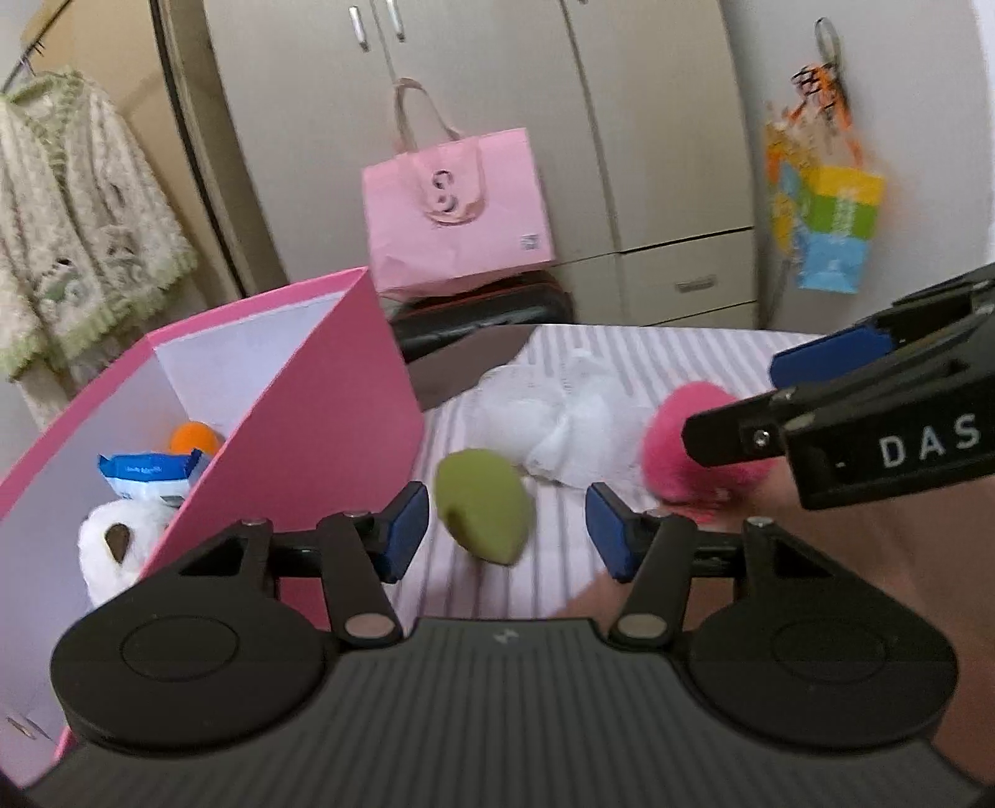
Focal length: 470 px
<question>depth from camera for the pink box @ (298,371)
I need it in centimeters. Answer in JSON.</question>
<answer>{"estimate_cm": 16.7}</answer>
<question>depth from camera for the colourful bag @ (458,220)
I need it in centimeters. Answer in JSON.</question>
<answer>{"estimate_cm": 76.5}</answer>
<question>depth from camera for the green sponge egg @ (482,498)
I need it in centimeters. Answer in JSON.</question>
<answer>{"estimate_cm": 19.5}</answer>
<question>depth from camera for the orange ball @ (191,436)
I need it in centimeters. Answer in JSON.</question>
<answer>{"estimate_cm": 28.7}</answer>
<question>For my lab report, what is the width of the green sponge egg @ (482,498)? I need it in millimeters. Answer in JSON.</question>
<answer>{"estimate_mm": 38}</answer>
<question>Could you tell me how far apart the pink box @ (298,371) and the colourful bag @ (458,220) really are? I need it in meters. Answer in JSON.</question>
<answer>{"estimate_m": 0.659}</answer>
